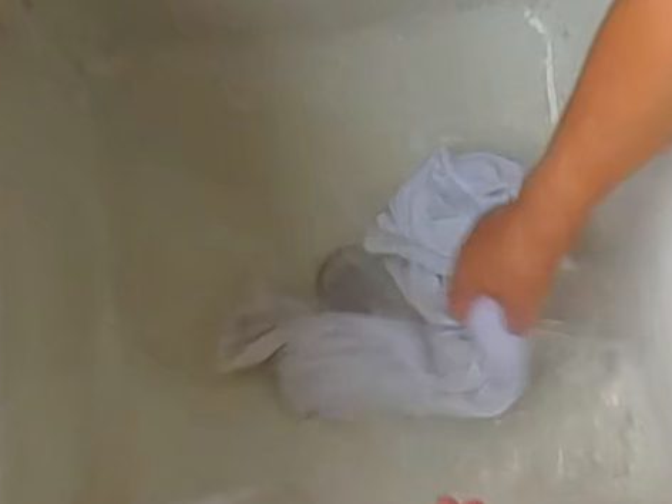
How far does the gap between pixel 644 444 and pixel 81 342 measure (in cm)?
43.9

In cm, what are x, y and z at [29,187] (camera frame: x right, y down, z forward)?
(-23.7, -5.0, 62.4)

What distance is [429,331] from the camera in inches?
26.00

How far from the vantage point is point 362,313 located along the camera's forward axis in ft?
2.21

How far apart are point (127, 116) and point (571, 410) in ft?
1.43

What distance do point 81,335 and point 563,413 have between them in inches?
15.05

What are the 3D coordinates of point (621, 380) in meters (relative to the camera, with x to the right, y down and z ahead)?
(0.220, 0.099, 0.609)

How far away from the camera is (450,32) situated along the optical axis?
2.292 feet

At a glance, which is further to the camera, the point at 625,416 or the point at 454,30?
the point at 454,30

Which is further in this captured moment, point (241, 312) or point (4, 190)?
point (241, 312)

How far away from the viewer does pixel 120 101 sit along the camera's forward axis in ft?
2.20

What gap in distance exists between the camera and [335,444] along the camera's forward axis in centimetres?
64.9

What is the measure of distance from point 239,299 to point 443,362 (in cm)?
18.2

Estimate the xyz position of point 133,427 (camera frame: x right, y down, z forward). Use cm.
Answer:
(-15.5, 13.4, 61.3)

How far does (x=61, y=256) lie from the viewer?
2.101 ft

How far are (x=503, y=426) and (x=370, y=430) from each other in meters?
0.11

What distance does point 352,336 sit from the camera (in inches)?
26.30

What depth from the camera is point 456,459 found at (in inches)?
24.83

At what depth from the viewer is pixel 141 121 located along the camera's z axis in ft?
2.24

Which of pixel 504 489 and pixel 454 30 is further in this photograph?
pixel 454 30

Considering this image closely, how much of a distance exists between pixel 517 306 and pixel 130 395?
12.01 inches
